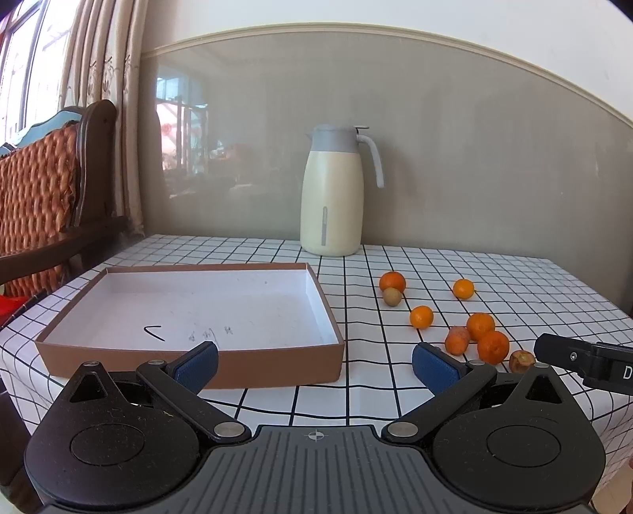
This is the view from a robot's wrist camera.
Work out which of pixel <445, 48> and pixel <518, 401> is closer to the camera. Tell me briefly. Pixel <518, 401> is nearer the lens.
Work out which of pixel <98, 319> and pixel <361, 277> is closer to the camera. Tell me briefly. It looks like pixel <98, 319> is nearer.
Looking at this photo, what's the depth of pixel <169, 292>? Tell me briefly. About 42 cm from the camera.
Give me the range from the camera to pixel <327, 112>. Tell me briefly. 63 cm from the camera.
I want to know how far pixel <158, 108> is from the camera. Tell me briefly. Somewhere near 64 cm.
Q: distance between pixel <361, 277> and pixel <518, 401>? Tell me briefly. Looks like 46 cm.
Find the real distance, not the image one, between pixel <158, 108> and pixel <327, 112>. Tell me briefly. Around 47 cm, point to point.
